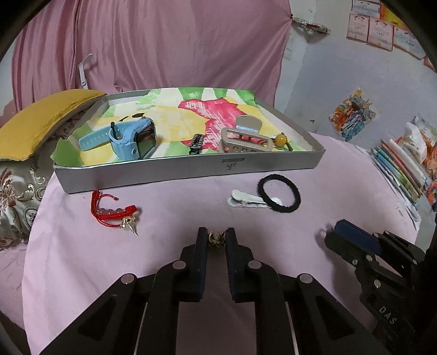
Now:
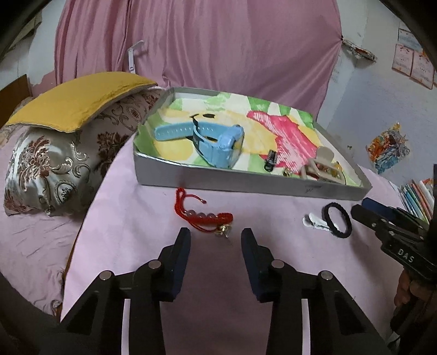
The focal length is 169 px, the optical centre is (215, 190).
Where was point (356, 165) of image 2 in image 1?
[305, 133]
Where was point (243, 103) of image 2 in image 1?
[174, 95]
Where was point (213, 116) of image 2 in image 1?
[142, 114]
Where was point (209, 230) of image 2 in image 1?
[116, 225]
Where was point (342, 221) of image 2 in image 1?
[288, 194]
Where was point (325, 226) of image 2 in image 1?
[260, 202]
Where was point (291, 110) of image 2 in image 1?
[228, 91]
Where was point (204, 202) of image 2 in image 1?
[116, 199]
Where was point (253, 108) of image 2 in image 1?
[185, 97]
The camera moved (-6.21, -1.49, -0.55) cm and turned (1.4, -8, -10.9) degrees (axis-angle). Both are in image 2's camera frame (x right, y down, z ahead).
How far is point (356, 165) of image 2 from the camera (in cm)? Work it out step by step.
Same point in image 1: (305, 133)
Lens distortion: too large to triangulate
Depth by eye ≈ 23.4 cm
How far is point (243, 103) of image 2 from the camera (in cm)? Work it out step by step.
Same point in image 1: (174, 95)
Lens distortion: too large to triangulate
Depth by eye ≈ 31.8 cm
